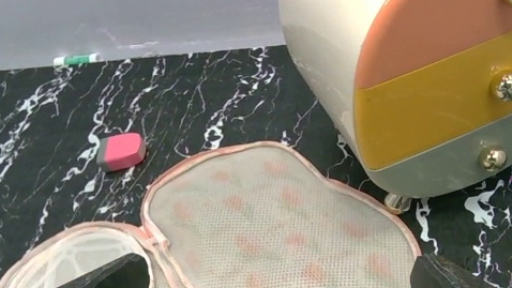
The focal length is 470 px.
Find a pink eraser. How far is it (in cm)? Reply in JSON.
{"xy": [121, 151], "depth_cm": 55.2}
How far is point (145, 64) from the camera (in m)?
0.691
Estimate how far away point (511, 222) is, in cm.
42.1
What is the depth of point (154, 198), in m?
0.495
